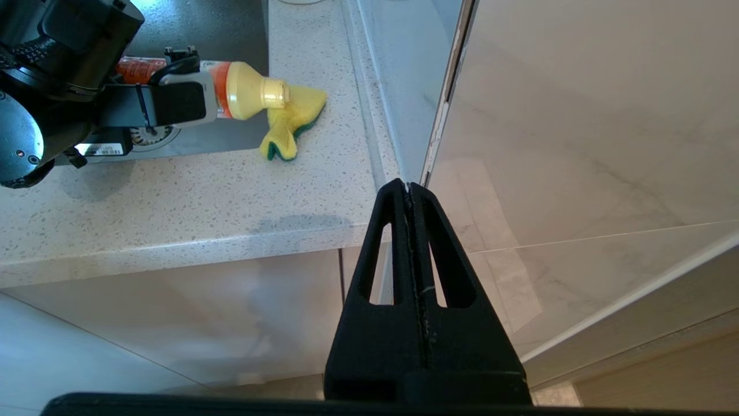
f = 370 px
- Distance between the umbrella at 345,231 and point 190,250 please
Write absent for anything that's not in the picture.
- absent
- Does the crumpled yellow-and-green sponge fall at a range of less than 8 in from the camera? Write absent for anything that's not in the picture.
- no
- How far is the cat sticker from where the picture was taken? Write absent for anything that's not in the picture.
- absent
